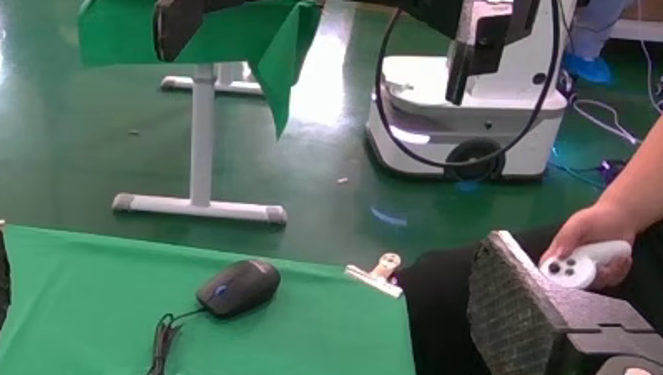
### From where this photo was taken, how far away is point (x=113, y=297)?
That's 31.8 inches.

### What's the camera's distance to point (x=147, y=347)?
29.6 inches, roughly.

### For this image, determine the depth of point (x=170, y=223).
Point (x=170, y=223) sits about 76.7 inches away.

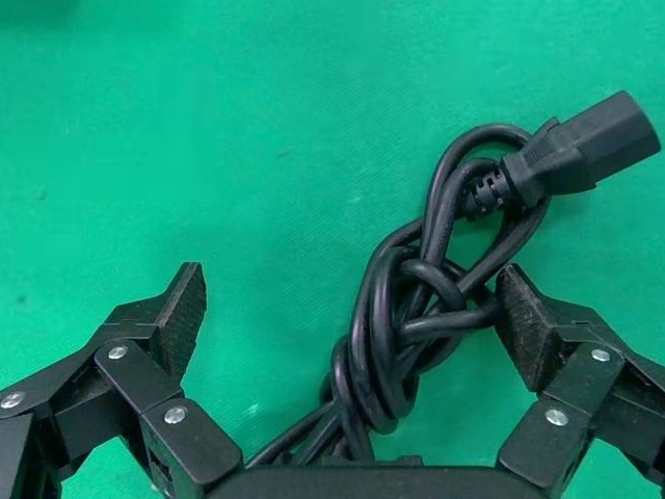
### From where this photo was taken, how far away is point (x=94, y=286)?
That's 7.3 inches.

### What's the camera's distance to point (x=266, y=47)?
7.0 inches, roughly.

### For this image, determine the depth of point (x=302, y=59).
Point (x=302, y=59) sits about 7.0 inches away.

